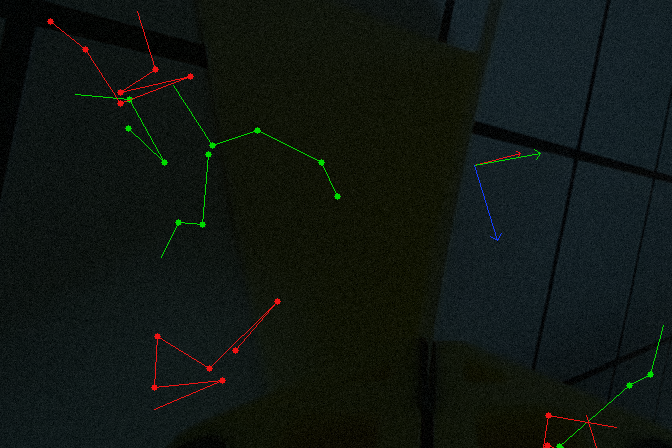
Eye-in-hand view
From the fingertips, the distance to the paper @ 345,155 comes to 62 mm.
